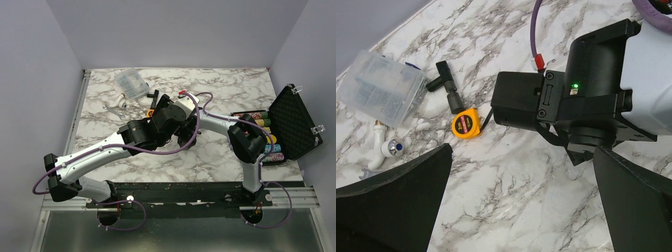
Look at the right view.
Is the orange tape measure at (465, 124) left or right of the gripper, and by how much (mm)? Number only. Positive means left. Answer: 128
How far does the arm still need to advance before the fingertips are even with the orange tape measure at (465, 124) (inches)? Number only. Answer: 8.7
